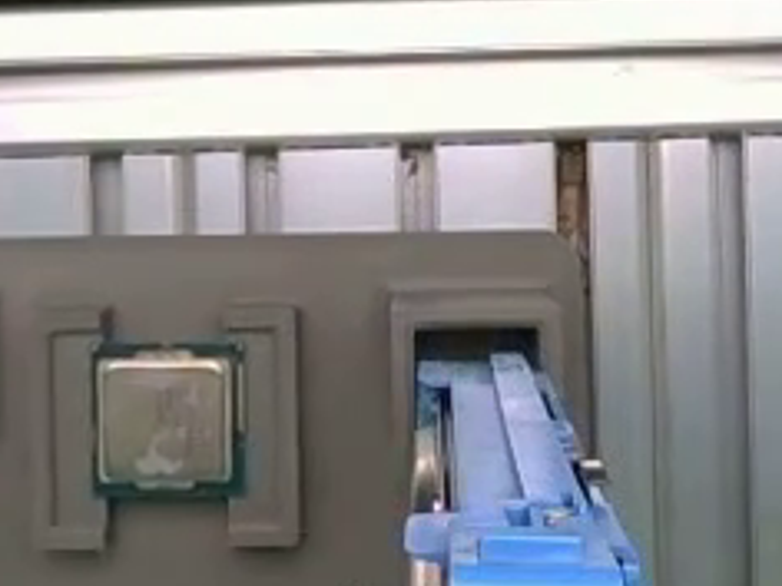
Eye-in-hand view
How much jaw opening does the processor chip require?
34 mm
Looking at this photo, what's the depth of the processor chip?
317 mm
